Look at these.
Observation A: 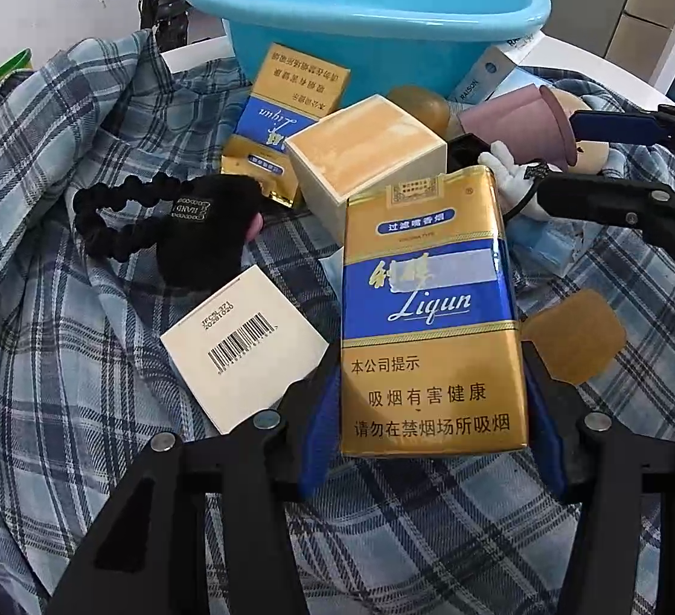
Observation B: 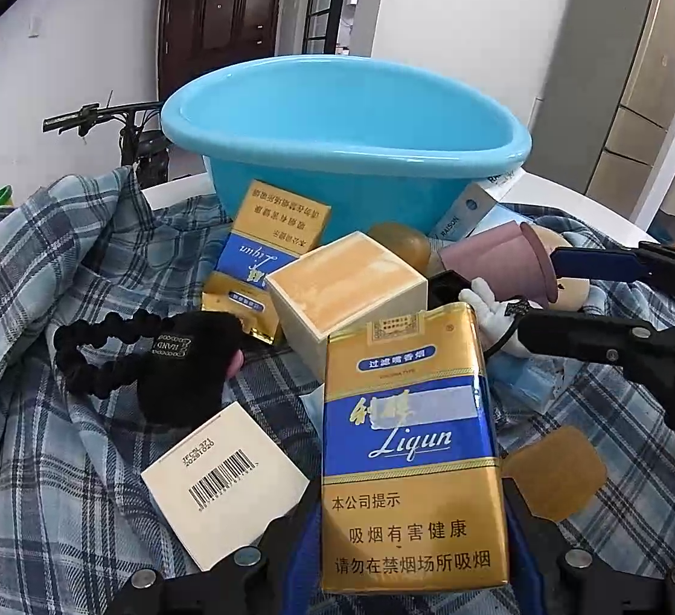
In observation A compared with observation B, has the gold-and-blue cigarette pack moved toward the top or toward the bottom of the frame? toward the top
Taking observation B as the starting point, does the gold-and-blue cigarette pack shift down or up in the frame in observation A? up
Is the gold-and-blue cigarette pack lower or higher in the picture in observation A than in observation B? higher
